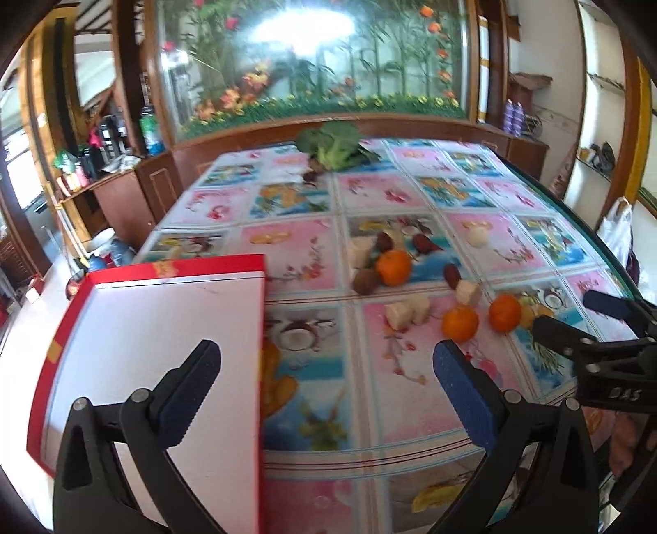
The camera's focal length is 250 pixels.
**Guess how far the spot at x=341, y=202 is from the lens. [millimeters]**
350 millimetres

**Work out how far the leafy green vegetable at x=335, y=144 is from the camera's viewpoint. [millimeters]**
412 millimetres

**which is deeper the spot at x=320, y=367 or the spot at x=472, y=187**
The spot at x=472, y=187

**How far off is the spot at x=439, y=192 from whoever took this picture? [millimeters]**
367 millimetres

